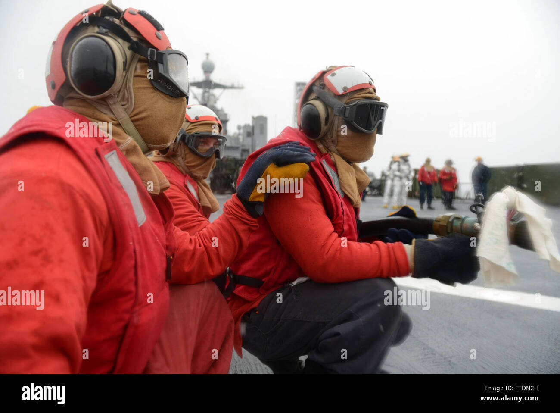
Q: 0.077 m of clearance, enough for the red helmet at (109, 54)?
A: No
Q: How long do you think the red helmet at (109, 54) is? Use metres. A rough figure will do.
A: 0.27 m
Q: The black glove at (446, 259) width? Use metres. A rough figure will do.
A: 0.12 m
